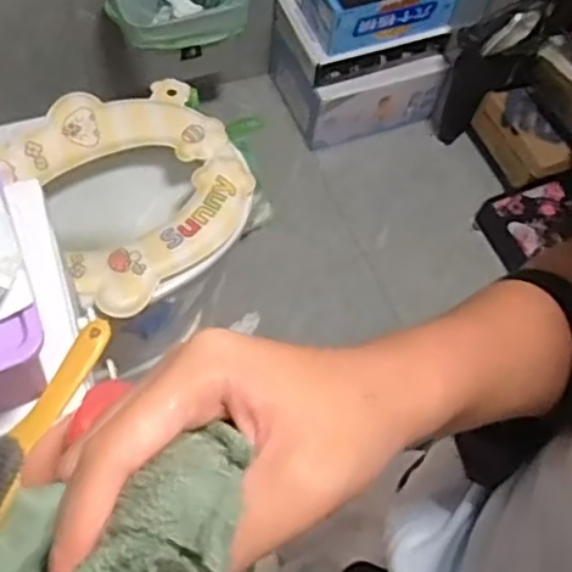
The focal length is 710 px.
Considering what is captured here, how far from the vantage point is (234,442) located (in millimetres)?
221

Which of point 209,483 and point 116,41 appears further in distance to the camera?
point 116,41

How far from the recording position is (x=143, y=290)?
3.444ft

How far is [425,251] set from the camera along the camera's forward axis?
166.1cm

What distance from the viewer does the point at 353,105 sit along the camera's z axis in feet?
5.42

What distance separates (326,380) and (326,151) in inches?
59.02

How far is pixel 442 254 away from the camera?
5.467ft

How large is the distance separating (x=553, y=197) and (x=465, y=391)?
1525mm

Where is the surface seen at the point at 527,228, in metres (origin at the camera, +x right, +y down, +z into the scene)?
(0.546, -0.139, 1.618)

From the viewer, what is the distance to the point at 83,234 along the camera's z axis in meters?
1.31

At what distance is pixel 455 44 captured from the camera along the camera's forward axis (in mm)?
1597

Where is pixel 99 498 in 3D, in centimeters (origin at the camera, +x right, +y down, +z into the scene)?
(-4.9, 5.3, 20.3)

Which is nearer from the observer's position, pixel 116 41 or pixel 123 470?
pixel 123 470

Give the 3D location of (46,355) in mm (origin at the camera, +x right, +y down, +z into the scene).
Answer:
(-200, 53, 621)

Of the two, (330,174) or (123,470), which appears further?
(330,174)

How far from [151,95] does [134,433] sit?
3.613ft

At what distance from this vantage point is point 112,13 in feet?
4.52

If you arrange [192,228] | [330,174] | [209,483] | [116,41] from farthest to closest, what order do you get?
[330,174] → [116,41] → [192,228] → [209,483]

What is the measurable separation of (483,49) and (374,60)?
25.1 centimetres

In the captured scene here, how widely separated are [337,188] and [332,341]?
372mm

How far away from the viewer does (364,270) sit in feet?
5.30

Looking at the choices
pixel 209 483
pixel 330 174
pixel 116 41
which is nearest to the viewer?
pixel 209 483
